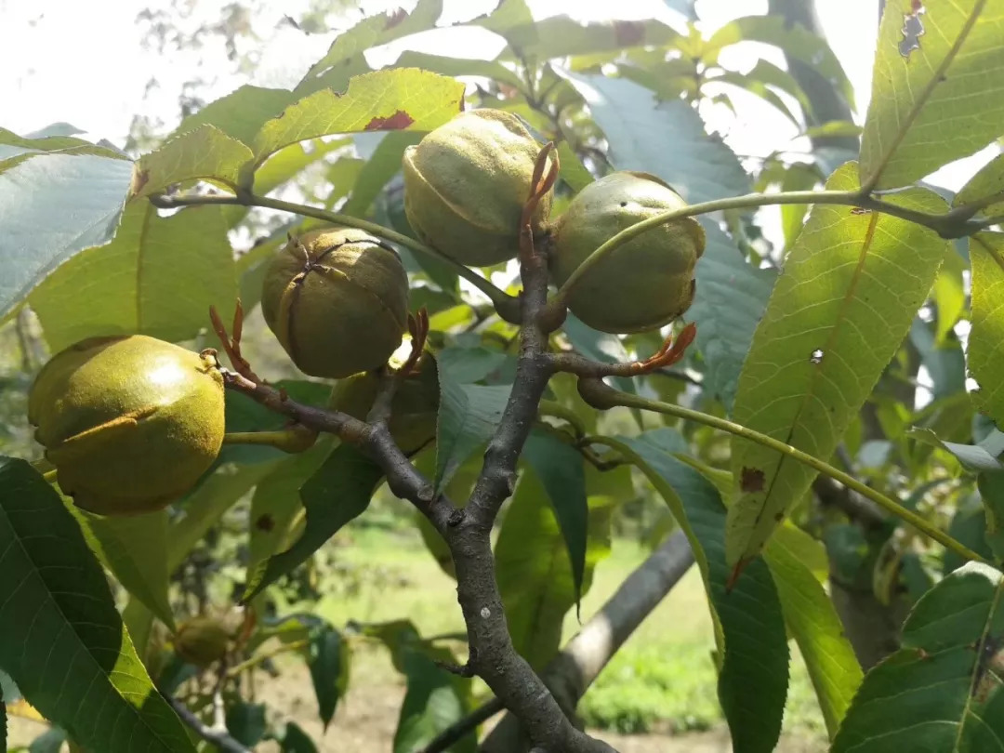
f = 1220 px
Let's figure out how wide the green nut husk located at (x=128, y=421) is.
42 mm, roughly.
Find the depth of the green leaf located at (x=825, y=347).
Close to 318 mm.
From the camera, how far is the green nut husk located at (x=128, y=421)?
About 266 mm.
